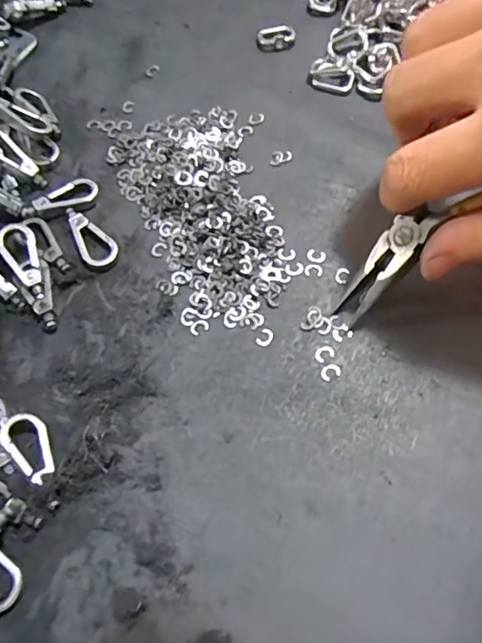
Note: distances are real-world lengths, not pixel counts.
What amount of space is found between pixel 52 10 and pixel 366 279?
0.260m

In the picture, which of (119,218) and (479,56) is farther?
(119,218)

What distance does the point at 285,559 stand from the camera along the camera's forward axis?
0.174 meters

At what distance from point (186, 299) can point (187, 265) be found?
0.017 meters

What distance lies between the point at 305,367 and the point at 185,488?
0.218ft

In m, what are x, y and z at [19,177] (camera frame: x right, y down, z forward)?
(-0.108, -0.070, 0.245)

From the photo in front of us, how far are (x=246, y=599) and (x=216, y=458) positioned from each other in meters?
0.048

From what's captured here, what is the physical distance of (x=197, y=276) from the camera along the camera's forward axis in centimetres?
22.2

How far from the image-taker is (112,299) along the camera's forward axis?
221 mm

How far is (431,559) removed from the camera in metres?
0.173

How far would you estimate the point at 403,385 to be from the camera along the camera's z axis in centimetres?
20.1

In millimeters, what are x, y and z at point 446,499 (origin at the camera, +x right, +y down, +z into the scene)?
(74, 64, 183)

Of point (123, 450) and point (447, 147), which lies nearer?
point (447, 147)

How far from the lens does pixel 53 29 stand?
0.304 meters

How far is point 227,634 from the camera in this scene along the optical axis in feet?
0.539

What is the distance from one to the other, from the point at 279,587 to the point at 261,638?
1.6 cm

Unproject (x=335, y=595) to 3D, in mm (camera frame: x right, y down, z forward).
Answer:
(32, 91, 168)

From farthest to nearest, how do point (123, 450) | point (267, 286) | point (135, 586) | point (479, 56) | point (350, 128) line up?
point (350, 128) → point (267, 286) → point (123, 450) → point (135, 586) → point (479, 56)

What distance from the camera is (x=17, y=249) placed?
231 millimetres

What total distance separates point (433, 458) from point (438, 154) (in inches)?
4.27

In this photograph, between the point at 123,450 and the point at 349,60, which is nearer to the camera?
the point at 123,450

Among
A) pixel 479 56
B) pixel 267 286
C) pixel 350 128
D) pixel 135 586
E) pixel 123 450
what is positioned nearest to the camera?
pixel 479 56

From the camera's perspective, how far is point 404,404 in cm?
19.8
